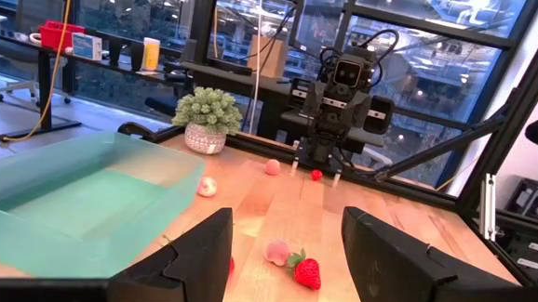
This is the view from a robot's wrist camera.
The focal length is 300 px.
Robot, how far are your fingertips from the translucent teal tub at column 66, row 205 in metres? Just the number. Answer: 0.384
